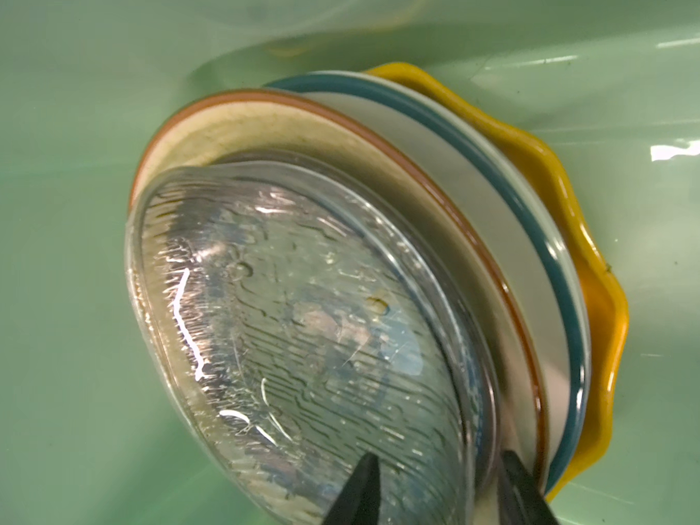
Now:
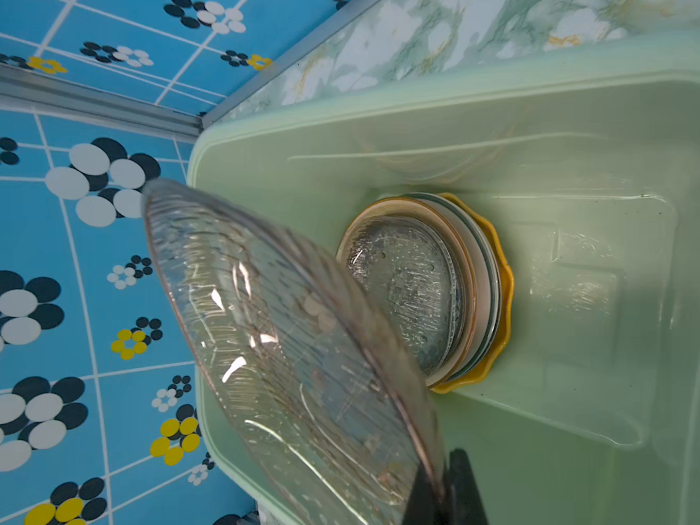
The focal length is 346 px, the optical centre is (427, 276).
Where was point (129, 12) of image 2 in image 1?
out of view
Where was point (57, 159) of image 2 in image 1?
out of view
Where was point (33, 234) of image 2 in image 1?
out of view
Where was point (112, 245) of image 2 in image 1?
out of view
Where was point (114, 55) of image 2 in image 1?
out of view
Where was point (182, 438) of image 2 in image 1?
out of view
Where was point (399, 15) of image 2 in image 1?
out of view
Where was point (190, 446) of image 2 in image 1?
out of view
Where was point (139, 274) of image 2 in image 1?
out of view
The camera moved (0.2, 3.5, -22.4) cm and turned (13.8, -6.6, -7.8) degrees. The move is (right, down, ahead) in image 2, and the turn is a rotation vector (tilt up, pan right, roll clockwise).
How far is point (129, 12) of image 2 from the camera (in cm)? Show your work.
Match in image 1: out of view, so can't triangulate
Depth: about 42.5 cm
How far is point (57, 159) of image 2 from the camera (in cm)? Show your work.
Match in image 1: out of view, so can't triangulate
Depth: about 52.3 cm
